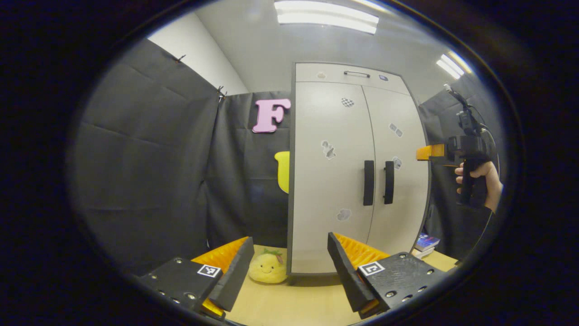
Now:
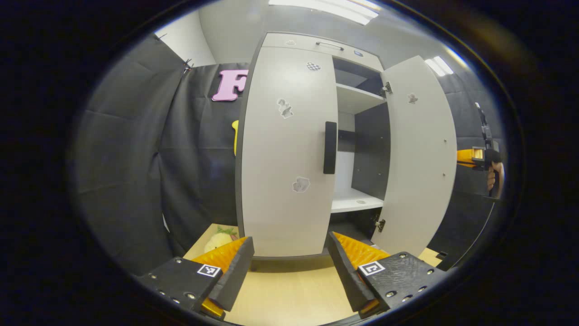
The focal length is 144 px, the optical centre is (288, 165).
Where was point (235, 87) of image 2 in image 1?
[273, 118]
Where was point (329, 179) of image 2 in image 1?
[368, 210]
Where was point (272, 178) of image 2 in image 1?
[320, 211]
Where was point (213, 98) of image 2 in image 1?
[253, 129]
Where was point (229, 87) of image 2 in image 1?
[267, 118]
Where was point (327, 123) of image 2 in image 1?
[366, 161]
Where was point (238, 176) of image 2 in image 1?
[290, 210]
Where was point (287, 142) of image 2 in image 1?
[332, 180]
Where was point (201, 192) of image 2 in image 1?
[246, 217]
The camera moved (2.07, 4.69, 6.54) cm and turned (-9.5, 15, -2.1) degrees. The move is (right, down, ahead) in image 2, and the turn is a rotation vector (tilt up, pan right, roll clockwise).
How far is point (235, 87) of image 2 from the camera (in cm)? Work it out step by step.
In image 1: (273, 118)
Lens distortion: too large to triangulate
Estimated depth ~ 80.1 cm
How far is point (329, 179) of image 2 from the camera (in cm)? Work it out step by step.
In image 1: (368, 210)
Lens distortion: too large to triangulate
Estimated depth ~ 38.0 cm
